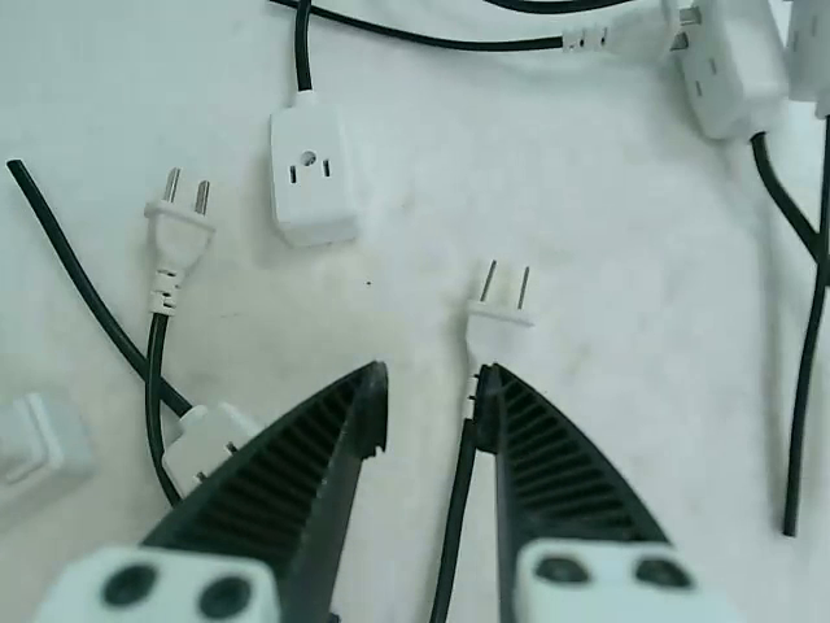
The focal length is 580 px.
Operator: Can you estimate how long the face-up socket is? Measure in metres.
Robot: 0.053 m
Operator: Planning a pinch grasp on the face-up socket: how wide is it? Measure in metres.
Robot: 0.027 m
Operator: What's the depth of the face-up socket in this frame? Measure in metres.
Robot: 0.206 m
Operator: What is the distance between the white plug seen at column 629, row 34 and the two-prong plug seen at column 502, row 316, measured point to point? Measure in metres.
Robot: 0.114 m
